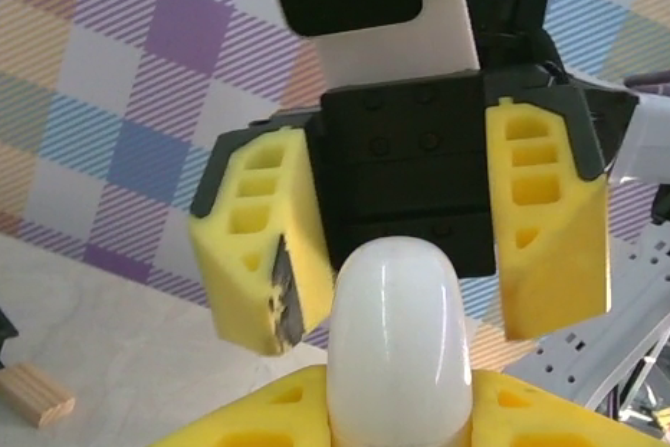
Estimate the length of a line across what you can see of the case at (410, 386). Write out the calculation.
Actual span ≈ 1.9 cm
Edges: (327, 386), (472, 386)
Apparent span = 472 - 327 = 145 px
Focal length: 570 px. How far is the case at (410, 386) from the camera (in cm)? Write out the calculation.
Distance from the camera = focal length × actual span / apparent span = 570 × 1.9 / 145 = 7.5 cm
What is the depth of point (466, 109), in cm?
17.0
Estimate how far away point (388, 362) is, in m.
0.069
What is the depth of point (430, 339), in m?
0.072
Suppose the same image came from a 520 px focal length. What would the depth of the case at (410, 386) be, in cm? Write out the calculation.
Distance from the camera = focal length × actual span / apparent span = 520 × 1.9 / 145 = 6.8 cm
